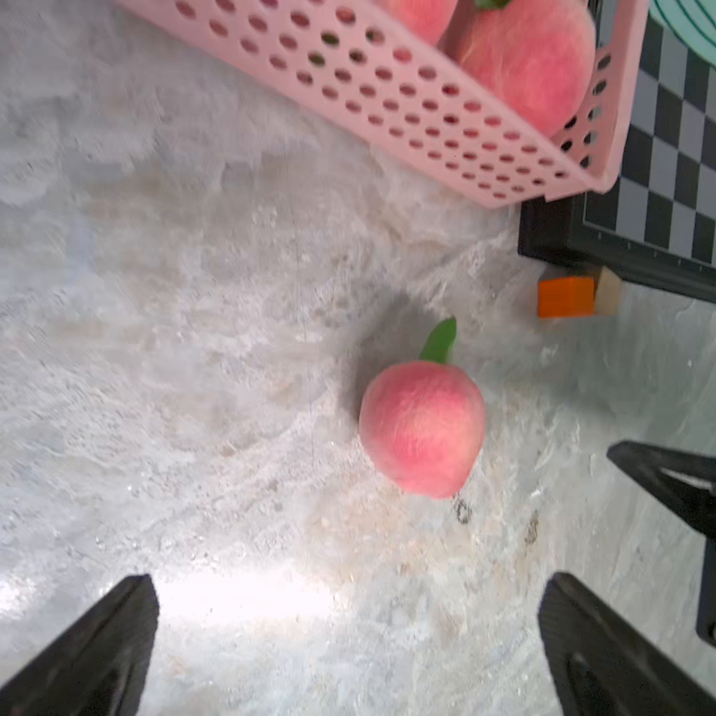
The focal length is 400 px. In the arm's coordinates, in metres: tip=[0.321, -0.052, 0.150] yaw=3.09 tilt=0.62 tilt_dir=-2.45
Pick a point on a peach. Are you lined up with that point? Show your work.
Peach: pixel (421, 409)
Where the gripper would land if lowered vertically: (221, 443)
Gap right in the picture ~ 0.098 m
Gap up in the picture ~ 0.019 m
Picture right, in the arm's axes = (cos(yaw), sin(yaw)) = (cos(3.09), sin(3.09)) = (-0.999, 0.052)
Picture up, in the arm's axes = (-sin(yaw), cos(yaw)) = (-0.052, -0.999)
Move = gap right * picture right + gap up * picture up = 0.098 * (-0.999, 0.052) + 0.019 * (-0.052, -0.999) = (-0.099, -0.014) m
Goal = tip + move = (0.321, -0.052) + (-0.099, -0.014) = (0.222, -0.066) m
Distance to move = sqrt((-0.099)**2 + (-0.014)**2) = 0.100 m
Lined up (within 0.02 m)? 0.100 >= 0.02, so no
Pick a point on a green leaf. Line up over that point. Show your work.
Green leaf: pixel (441, 336)
Where the gripper would land if lowered vertically: (221, 443)
Gap right in the picture ~ 0.152 m
Gap up in the picture ~ 0.057 m
Picture right, in the arm's axes = (cos(yaw), sin(yaw)) = (cos(3.09), sin(3.09)) = (-0.999, 0.052)
Picture up, in the arm's axes = (-sin(yaw), cos(yaw)) = (-0.052, -0.999)
Move = gap right * picture right + gap up * picture up = 0.152 * (-0.999, 0.052) + 0.057 * (-0.052, -0.999) = (-0.155, -0.049) m
Goal = tip + move = (0.321, -0.052) + (-0.155, -0.049) = (0.166, -0.101) m
Distance to move = sqrt((-0.155)**2 + (-0.049)**2) = 0.163 m
Already lined up (within 0.02 m)? 0.163 >= 0.02, so no
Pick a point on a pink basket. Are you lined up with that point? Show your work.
Pink basket: pixel (330, 53)
Where the gripper would land if lowered vertically: (221, 443)
Gap right in the picture ~ 0.046 m
Gap up in the picture ~ 0.185 m
Picture right, in the arm's axes = (cos(yaw), sin(yaw)) = (cos(3.09), sin(3.09)) = (-0.999, 0.052)
Picture up, in the arm's axes = (-sin(yaw), cos(yaw)) = (-0.052, -0.999)
Move = gap right * picture right + gap up * picture up = 0.046 * (-0.999, 0.052) + 0.185 * (-0.052, -0.999) = (-0.056, -0.182) m
Goal = tip + move = (0.321, -0.052) + (-0.056, -0.182) = (0.265, -0.234) m
Distance to move = sqrt((-0.056)**2 + (-0.182)**2) = 0.190 m
Lined up (within 0.02 m)? 0.190 >= 0.02, so no
